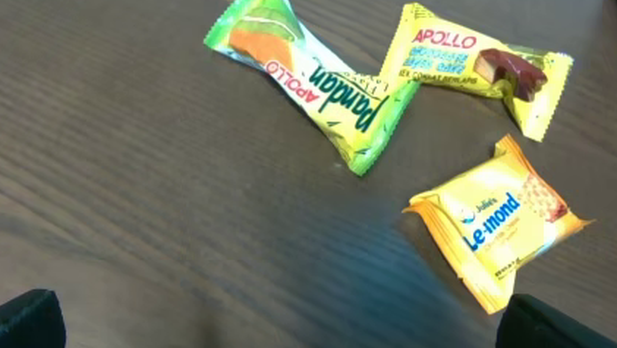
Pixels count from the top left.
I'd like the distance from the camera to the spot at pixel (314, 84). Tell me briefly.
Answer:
241 millimetres or so.
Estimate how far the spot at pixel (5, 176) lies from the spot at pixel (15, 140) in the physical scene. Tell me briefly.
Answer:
They're about 21 millimetres apart.
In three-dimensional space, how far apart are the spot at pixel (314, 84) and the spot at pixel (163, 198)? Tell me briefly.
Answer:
My estimate is 93 millimetres.
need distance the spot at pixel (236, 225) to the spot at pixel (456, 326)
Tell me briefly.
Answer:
Close to 109 millimetres.
